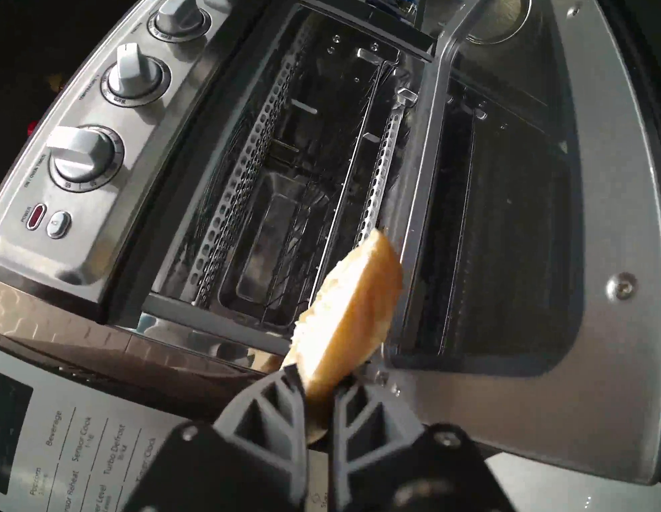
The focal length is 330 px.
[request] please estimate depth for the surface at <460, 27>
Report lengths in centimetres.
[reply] 30.2
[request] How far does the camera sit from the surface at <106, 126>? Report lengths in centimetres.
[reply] 20.1
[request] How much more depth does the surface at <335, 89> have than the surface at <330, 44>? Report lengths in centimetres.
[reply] 5.7
